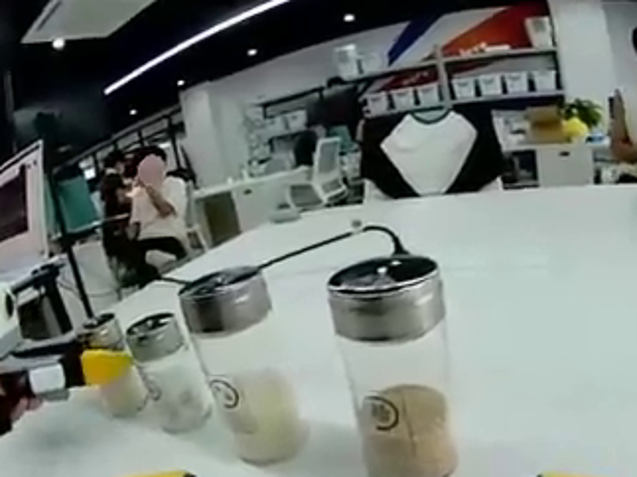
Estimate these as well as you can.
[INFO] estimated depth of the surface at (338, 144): 3.4 m
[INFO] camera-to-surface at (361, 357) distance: 0.2 m
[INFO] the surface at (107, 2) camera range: 2.5 m
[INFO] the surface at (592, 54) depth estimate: 3.7 m
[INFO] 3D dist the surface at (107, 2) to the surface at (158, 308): 3.0 m
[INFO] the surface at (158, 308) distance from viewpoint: 0.6 m
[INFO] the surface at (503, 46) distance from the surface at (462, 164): 4.1 m
